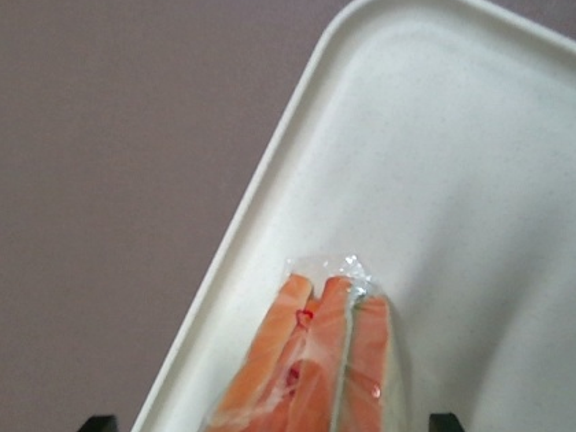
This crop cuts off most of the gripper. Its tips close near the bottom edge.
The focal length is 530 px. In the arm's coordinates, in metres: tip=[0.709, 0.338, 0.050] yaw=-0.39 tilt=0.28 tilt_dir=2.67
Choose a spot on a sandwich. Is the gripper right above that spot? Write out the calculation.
Sandwich: at (306, 429)
Where the gripper would land: (278, 419)
Error right in the picture ≈ 0.013 m
Error up in the picture ≈ 0.007 m
Picture right, in the arm's axes = (cos(yaw), sin(yaw)) = (cos(-0.39), sin(-0.39)) = (0.925, -0.380)
Picture up, in the arm's axes = (-sin(yaw), cos(yaw)) = (0.380, 0.925)
Move = error right · picture right + error up · picture up = 0.013 · (0.925, -0.380) + 0.007 · (0.380, 0.925) = (0.015, 0.002) m
Target = tip + move = (0.709, 0.338) + (0.015, 0.002) = (0.724, 0.340) m
Distance to move = √(0.015² + 0.002²) = 0.015 m
Lined up (within 0.02 m)? 0.015 < 0.02, so yes
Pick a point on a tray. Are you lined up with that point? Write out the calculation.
Tray: at (525, 183)
Where the gripper would land: (278, 419)
Error right in the picture ≈ 0.072 m
Error up in the picture ≈ 0.067 m
Picture right, in the arm's axes = (cos(yaw), sin(yaw)) = (cos(-0.39), sin(-0.39)) = (0.925, -0.380)
Picture up, in the arm's axes = (-sin(yaw), cos(yaw)) = (0.380, 0.925)
Move = error right · picture right + error up · picture up = 0.072 · (0.925, -0.380) + 0.067 · (0.380, 0.925) = (0.092, 0.035) m
Target = tip + move = (0.709, 0.338) + (0.092, 0.035) = (0.801, 0.373) m
Distance to move = √(0.092² + 0.035²) = 0.098 m
Lined up (within 0.02 m)? 0.098 ≥ 0.02, so no
